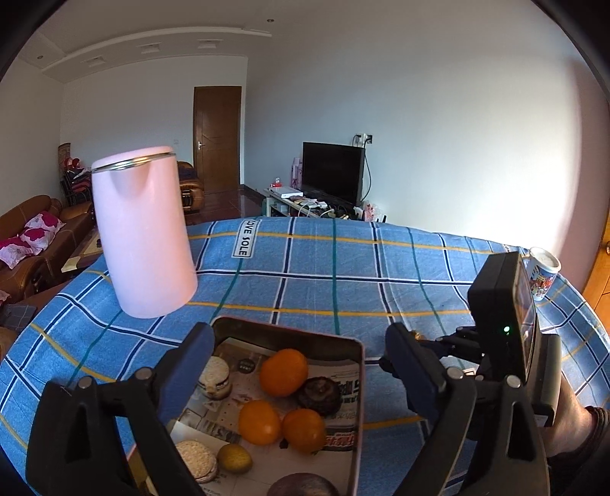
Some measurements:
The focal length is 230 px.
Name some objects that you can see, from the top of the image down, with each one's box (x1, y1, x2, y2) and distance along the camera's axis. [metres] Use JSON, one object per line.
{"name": "brown wooden door", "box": [193, 86, 241, 194], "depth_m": 3.326}
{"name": "black flat-screen television", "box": [302, 142, 364, 206], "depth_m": 1.702}
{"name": "brown leather sofa", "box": [177, 161, 204, 214], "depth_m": 2.826}
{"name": "rectangular metal tray", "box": [212, 317, 365, 496], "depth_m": 0.220}
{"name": "orange fruit", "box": [259, 349, 308, 397], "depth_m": 0.176}
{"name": "round beige cracker", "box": [199, 356, 230, 386], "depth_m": 0.182}
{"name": "dark brown mushroom", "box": [295, 377, 342, 417], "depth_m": 0.173}
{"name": "orange fruit", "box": [238, 400, 281, 445], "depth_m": 0.143}
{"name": "orange fruit", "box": [282, 409, 326, 454], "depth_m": 0.141}

